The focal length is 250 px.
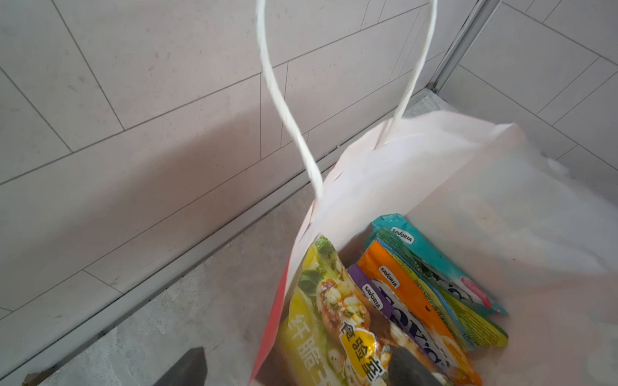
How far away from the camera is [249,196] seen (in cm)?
39.9

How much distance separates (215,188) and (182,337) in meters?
0.18

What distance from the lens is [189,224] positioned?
0.34 meters

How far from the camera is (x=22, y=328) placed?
0.791 feet

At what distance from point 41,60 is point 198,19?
100 millimetres

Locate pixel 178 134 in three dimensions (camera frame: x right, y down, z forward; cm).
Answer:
(-12.7, -5.2, 24.4)

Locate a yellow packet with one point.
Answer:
(312,338)

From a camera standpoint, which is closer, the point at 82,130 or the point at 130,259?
the point at 82,130

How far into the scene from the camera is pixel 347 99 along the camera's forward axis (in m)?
0.43

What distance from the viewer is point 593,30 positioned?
51.2 cm

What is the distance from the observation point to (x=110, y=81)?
0.591 ft

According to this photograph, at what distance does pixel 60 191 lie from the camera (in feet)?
0.64

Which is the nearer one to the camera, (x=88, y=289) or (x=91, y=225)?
(x=91, y=225)

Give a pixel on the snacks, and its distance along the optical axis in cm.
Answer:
(410,293), 25.2 cm

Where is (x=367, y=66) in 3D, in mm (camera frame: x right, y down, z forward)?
(92, -185, 413)

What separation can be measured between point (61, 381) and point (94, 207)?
0.19m

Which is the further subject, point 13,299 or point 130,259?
point 130,259

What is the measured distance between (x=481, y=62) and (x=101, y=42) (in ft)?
2.54

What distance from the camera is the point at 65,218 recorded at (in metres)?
0.21
